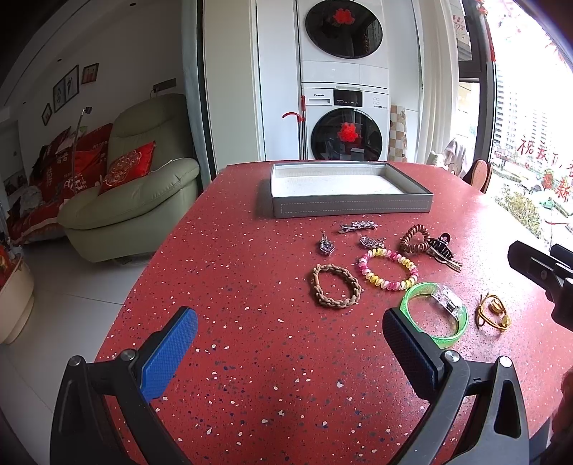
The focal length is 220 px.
From pixel (157, 125), how far is pixel (357, 324) (millimetres)? Roughly is fine. Number only.
1737
From pixel (208, 180), how far is pixel (261, 285) (millimetres)? Roughly is fine. Number only.
1173
From pixel (290, 353), how far is pixel (375, 158) (millimetres)? Roughly is fine. Number only.
1533
Checking: how far is pixel (357, 324) from my camera right now (millimetres)? Roughly is fine. Number only.
184
What's the front-to-back distance from pixel (290, 353) to pixel (157, 125), relative to the camera (millimetres)? Roughly is fine. Number only.
1062
Has pixel (261, 285) got more than 430 millimetres of space between it and the camera? Return a boolean.
False
Is pixel (132, 191) at less than 600 millimetres from the camera? Return a boolean.
False
What's the distance from my viewpoint to pixel (375, 158) (millimetres)? Roughly is fine. Number only.
1389
